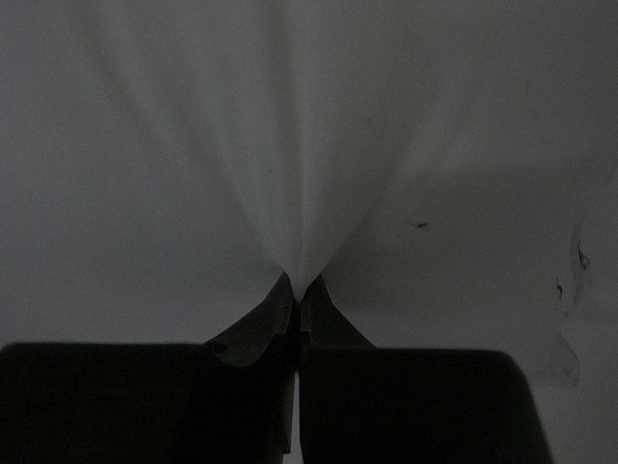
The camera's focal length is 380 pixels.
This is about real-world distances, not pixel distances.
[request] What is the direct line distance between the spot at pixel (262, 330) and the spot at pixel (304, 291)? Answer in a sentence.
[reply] Measured point to point, the spot at pixel (262, 330) and the spot at pixel (304, 291) are 3.3 centimetres apart.
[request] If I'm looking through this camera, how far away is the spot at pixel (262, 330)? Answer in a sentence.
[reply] From the lens, the spot at pixel (262, 330) is about 8.5 centimetres away.
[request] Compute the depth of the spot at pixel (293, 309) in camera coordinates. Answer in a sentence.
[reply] Judging by eye, the spot at pixel (293, 309) is 10.2 centimetres from the camera.
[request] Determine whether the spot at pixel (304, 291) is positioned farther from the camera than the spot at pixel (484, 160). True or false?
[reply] False
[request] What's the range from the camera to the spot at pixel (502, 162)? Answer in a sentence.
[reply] The depth of the spot at pixel (502, 162) is 16.9 centimetres.
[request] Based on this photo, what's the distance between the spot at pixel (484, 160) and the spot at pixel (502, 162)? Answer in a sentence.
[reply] The actual distance between the spot at pixel (484, 160) and the spot at pixel (502, 162) is close to 0.8 centimetres.
